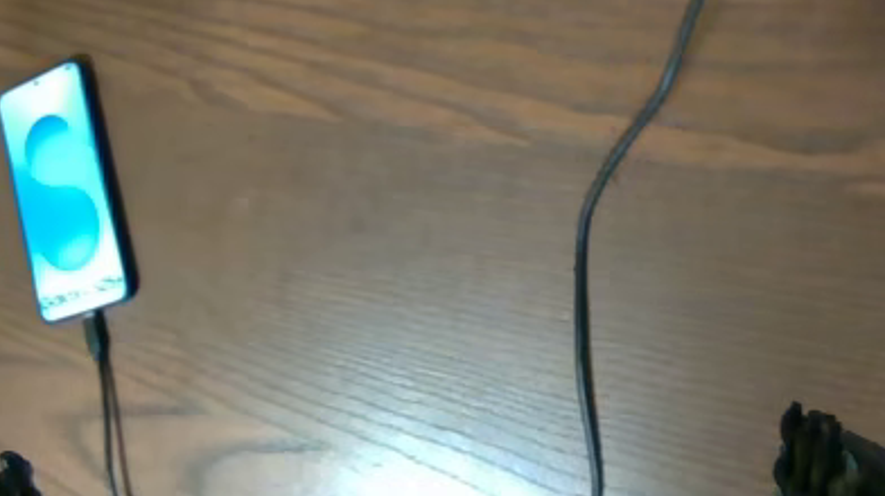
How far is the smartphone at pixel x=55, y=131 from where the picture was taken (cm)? It's about 46.6 centimeters away.
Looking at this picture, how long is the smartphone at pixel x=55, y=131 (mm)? My estimate is 154 millimeters.
